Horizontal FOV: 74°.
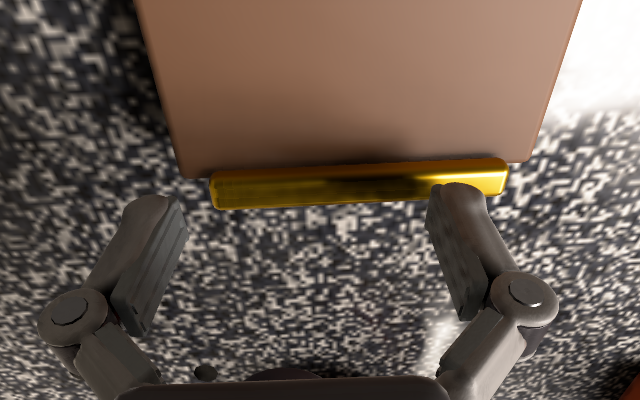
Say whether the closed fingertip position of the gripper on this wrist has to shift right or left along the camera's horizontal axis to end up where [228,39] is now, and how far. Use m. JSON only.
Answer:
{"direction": "left", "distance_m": 0.018}

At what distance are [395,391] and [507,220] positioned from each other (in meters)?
0.162

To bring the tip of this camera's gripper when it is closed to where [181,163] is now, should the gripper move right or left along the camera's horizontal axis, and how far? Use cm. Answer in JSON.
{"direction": "left", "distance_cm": 3.6}

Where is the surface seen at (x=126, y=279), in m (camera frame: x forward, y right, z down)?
(0.092, -0.042, 0.017)

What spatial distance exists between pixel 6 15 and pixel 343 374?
22.3 centimetres

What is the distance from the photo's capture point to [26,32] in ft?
0.415

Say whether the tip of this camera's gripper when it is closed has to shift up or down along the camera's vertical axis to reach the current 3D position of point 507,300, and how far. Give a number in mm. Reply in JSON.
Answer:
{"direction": "down", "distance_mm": 18}

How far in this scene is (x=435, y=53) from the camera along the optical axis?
0.110 m

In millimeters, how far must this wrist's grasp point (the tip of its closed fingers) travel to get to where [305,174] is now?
10

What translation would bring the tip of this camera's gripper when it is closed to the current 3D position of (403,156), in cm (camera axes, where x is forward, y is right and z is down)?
(0.9, 3.0, -1.5)

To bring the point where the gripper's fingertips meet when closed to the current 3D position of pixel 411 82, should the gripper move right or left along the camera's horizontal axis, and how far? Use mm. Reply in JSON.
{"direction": "right", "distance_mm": 29}

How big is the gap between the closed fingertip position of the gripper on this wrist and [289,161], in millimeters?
16

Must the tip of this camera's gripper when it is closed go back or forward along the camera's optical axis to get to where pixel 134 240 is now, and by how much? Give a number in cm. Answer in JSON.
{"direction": "back", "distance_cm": 2.0}

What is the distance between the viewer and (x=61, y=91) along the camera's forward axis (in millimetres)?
138

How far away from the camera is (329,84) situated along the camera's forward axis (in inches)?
4.47

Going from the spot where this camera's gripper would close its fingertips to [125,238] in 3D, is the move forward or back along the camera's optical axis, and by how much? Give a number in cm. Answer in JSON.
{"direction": "back", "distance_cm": 1.9}

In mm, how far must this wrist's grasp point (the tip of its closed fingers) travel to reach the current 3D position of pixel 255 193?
15

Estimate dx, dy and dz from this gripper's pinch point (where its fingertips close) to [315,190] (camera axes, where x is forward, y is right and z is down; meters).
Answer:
(0.005, 0.003, -0.005)

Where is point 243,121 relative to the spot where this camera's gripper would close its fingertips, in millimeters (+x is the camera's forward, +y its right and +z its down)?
(-1, -17, -24)

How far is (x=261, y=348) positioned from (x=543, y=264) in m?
0.147
